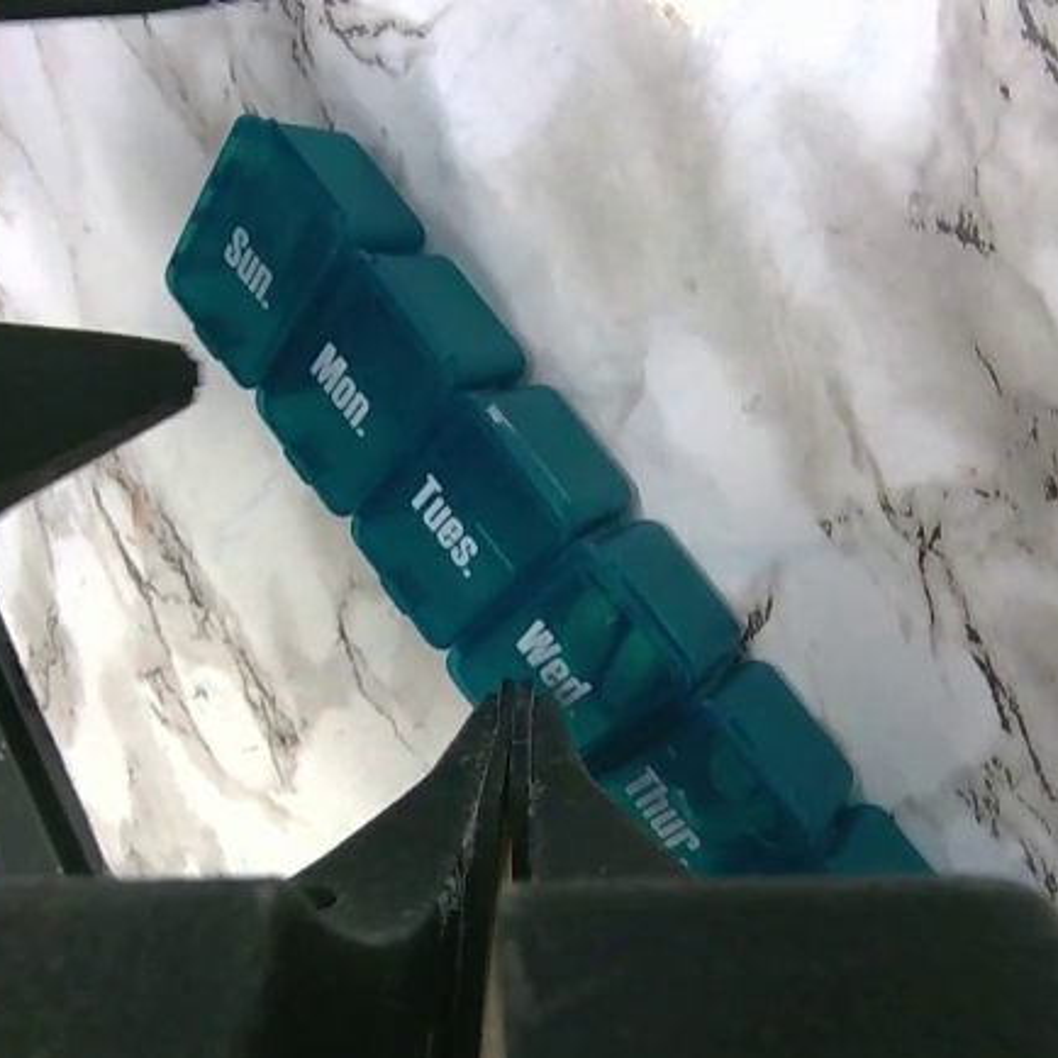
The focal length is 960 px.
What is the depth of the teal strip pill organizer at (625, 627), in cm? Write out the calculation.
Real size ≈ 2.6 cm
Edge pixels: (541, 581), (651, 714)
Size in pixels = √((651 - 541)² + (714 - 581)²) = 173 px
Depth = focal length · real size / size in pixels = 960 · 2.6 / 173 = 14.4 cm
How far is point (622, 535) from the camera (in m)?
0.15
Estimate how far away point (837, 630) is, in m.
0.15
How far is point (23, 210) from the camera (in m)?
0.23
